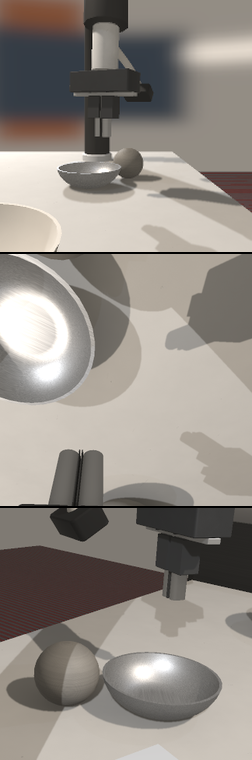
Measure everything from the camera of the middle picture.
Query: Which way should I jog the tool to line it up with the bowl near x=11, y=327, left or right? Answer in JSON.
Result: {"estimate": "left"}
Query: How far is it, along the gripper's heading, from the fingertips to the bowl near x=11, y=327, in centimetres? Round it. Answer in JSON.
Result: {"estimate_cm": 10}
